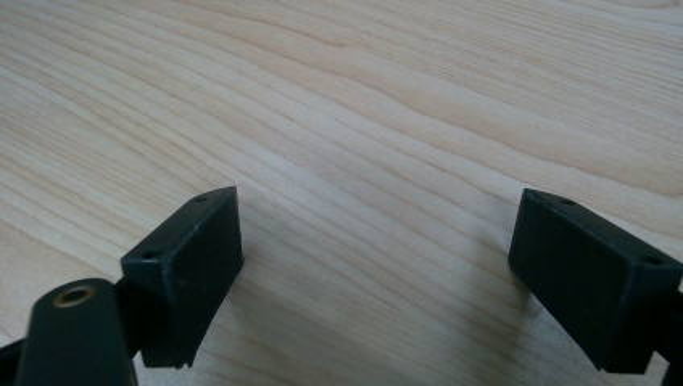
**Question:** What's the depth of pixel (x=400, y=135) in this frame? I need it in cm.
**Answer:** Pixel (x=400, y=135) sits about 12 cm away.

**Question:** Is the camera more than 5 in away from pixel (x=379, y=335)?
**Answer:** no

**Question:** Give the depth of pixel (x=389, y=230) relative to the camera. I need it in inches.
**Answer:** I'd say 4 in.

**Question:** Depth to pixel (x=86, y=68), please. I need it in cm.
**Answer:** It's roughly 14 cm from the lens.

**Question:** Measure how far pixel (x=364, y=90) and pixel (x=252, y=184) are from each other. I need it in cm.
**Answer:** 6 cm

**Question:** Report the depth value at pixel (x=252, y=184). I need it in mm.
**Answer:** 113 mm, roughly.

